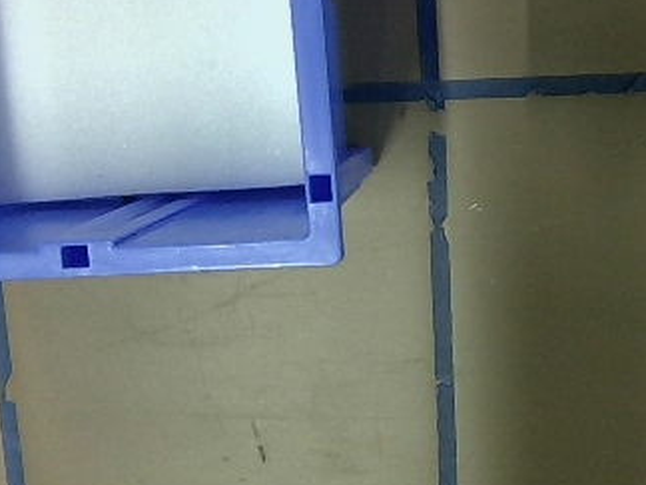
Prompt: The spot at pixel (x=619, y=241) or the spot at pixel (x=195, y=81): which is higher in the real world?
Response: the spot at pixel (x=195, y=81)

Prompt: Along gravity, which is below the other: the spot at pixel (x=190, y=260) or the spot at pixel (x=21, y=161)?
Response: the spot at pixel (x=21, y=161)

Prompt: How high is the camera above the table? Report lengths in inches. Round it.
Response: 19 in

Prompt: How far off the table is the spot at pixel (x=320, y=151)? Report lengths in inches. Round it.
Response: 5 in

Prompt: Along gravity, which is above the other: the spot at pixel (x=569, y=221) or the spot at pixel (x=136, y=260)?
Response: the spot at pixel (x=136, y=260)

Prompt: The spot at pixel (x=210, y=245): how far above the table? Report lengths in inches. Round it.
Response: 5 in

